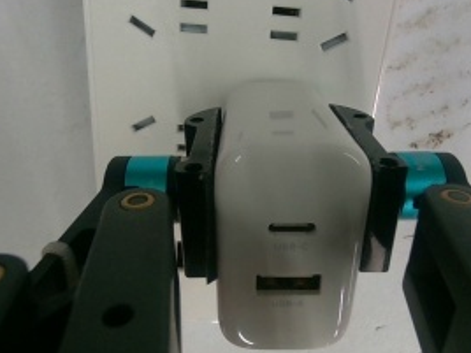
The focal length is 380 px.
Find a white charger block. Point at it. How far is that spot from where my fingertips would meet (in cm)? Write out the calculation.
Where the fingertips would meet: pixel (274, 181), depth ≈ 11.2 cm
White charger block: pixel (292, 164), depth ≈ 7.7 cm
Ahead = object depth - fingertip depth = 7.7 - 11.2 = -3.5 cm
Right of the fingertips ≈ 0.1 cm
Down from the fingertips ≈ -0.6 cm
Straight-line distance = √(ahead² + right² + down²) = √((-3.5)² + 0.1² + (-0.6)²) = 3.6 cm
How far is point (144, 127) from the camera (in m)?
0.117
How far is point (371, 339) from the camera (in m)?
0.184
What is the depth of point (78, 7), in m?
0.132
